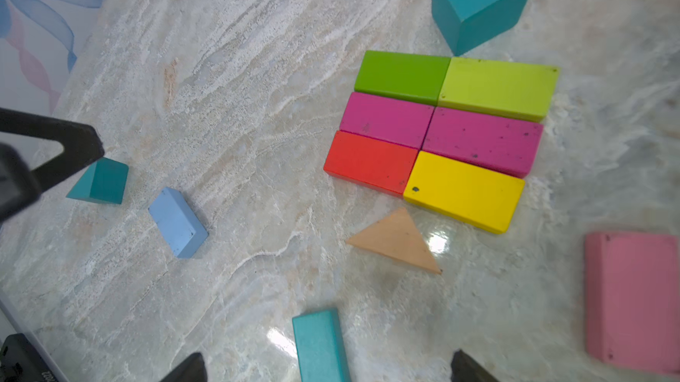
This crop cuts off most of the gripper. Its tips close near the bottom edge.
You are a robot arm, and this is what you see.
(1) Give the along-axis distance from the fingertip plane to the building blocks at (435, 137).
(A) 236 millimetres
(B) 109 millimetres
Solution: B
(2) Work out how far left or right the tan wedge at (397, 244) is from the claw.
(A) 36 millimetres right
(B) 36 millimetres left
Solution: A
(3) The building blocks at (435, 137): lateral and vertical shift needed to align the TCP?
(A) 65 millimetres left, 58 millimetres up
(B) 65 millimetres right, 58 millimetres down
(C) 65 millimetres right, 58 millimetres up
(D) 65 millimetres left, 58 millimetres down
Solution: C
(4) by how far is the tan wedge at (397, 244) above or below the gripper axis in the wrist cam image
Solution: 9 millimetres up
(5) How deep is the tan wedge at (397, 244) relative to the fingertips, in the gripper's pointing direction?
(A) 22 millimetres
(B) 66 millimetres
(C) 38 millimetres
Solution: B
